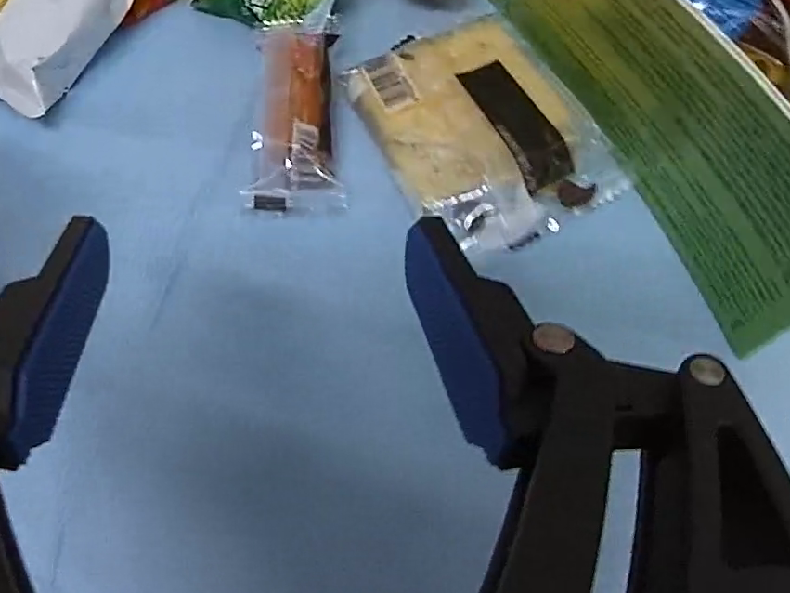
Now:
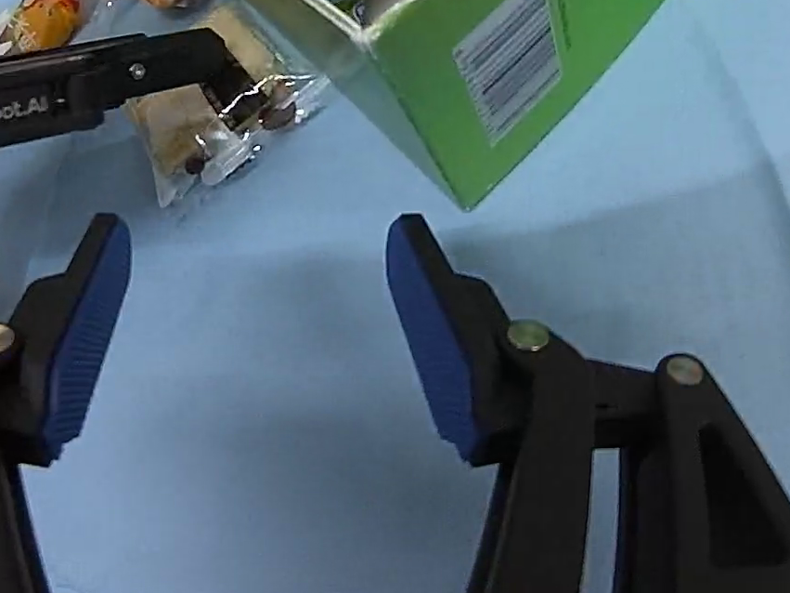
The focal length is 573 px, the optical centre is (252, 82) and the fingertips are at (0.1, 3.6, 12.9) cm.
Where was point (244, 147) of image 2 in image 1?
[536, 217]
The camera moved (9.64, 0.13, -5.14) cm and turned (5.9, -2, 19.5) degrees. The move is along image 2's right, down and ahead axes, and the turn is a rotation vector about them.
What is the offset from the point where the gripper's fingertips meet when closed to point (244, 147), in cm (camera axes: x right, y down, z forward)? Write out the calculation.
Same point in image 1: (536, 217)
Lens distortion: too large to triangulate
Estimated depth ≈ 18.7 cm
Right of the camera = (x - centre x) · depth / focal length = (244 - 252) · 18.7 / 573 = -0.3 cm
Down from the camera = (y - centre y) · depth / focal length = (147 - 82) · 18.7 / 573 = 2.1 cm
From the fingertips = (right, down, depth) - fingertips = (-0.3, 2.1, 18.7) - (0.1, 3.6, 12.9) = (-0.4, -1.5, 5.8) cm
Between the fingers? no
